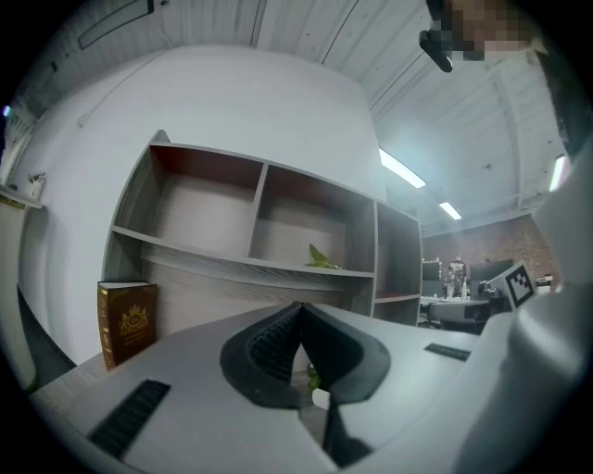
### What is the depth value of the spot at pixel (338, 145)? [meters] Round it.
0.56 meters.

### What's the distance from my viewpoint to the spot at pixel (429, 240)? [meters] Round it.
3.25 meters.

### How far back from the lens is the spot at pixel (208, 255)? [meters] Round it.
0.22 meters.

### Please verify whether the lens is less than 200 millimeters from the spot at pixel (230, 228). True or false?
False.

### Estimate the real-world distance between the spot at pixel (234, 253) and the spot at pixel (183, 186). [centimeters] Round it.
25 centimeters.

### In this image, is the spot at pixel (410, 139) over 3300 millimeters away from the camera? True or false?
False.

